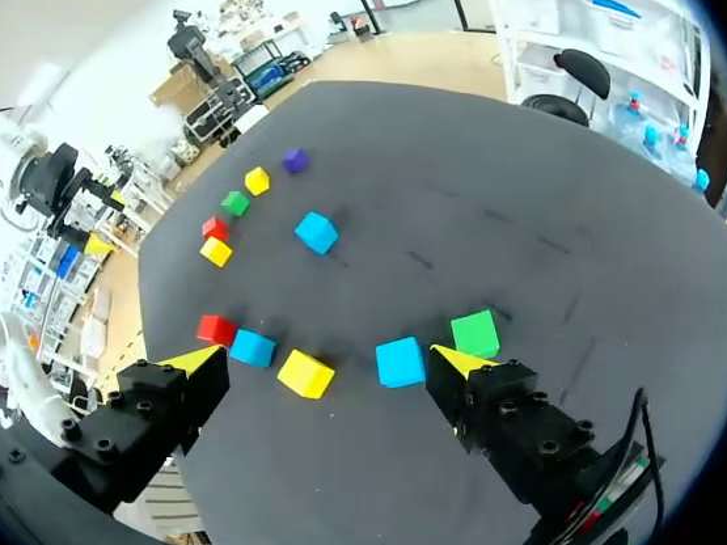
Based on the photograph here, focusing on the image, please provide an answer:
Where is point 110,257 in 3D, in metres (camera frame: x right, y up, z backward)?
(-3.861, 0.148, -2.936)

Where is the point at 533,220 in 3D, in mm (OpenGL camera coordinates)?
(166, 46, -229)

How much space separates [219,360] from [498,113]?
1.399 ft

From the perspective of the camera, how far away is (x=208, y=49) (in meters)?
2.56

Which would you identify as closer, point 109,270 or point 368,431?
point 368,431

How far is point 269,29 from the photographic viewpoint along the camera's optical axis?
2845 millimetres

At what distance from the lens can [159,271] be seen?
1.510ft

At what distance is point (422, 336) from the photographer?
222mm

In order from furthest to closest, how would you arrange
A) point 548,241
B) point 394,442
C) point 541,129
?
point 541,129, point 548,241, point 394,442

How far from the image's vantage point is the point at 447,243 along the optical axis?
255 mm

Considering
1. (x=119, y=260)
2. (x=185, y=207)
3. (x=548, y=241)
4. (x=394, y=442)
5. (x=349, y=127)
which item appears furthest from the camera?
(x=119, y=260)

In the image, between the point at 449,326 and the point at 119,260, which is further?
the point at 119,260

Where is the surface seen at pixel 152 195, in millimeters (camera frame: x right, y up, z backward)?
(-2568, 907, -2576)

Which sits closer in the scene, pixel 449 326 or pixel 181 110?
pixel 449 326

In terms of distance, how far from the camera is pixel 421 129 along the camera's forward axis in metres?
0.36

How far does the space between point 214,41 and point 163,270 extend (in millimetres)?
4307

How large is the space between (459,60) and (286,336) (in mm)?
2723

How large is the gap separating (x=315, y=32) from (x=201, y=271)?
15.946 ft

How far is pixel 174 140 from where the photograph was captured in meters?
3.06

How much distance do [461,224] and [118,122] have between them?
4.53m

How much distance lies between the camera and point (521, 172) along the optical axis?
0.26 m

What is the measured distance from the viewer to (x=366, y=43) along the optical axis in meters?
2.96

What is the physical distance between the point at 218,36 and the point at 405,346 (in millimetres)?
4689
